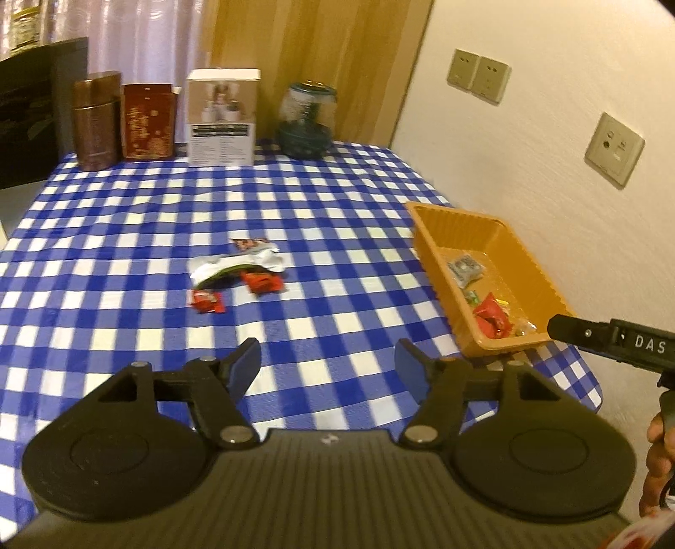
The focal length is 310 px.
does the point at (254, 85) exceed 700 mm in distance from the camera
no

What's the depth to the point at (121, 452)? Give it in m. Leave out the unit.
0.046

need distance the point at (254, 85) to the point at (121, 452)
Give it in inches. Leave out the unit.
23.0

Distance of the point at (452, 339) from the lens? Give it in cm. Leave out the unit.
36.4

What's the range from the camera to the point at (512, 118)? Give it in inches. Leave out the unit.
18.5

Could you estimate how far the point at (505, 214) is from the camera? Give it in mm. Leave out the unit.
525

